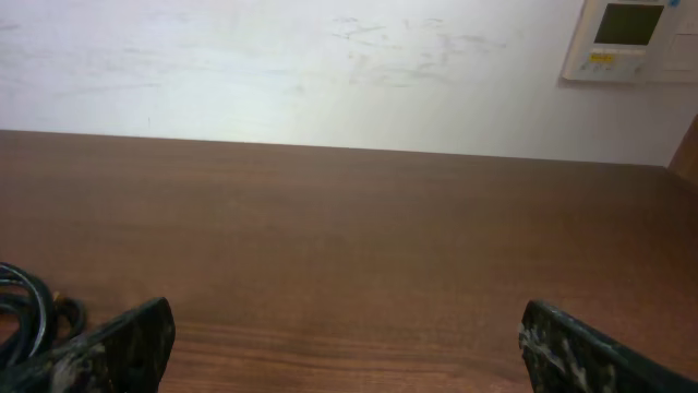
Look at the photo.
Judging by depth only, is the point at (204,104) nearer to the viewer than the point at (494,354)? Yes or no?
no
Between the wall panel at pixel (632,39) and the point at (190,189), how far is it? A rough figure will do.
around 689 millimetres
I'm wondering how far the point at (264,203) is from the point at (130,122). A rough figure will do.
around 342 millimetres
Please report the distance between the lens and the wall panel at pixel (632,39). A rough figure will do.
around 532 millimetres
